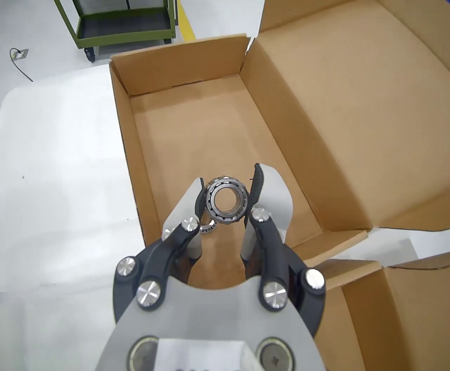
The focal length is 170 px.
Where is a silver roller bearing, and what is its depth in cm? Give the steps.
Position in the image: (227, 216)
Edges: (227, 176), (227, 223)
Size in pixels = 223 - 176 = 47 px
True size ≈ 3.4 cm
Depth = focal length · true size / size in pixels = 170 · 3.4 / 47 = 12.3 cm
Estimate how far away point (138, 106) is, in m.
0.266
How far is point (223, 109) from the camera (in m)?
0.274
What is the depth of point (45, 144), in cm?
23.9
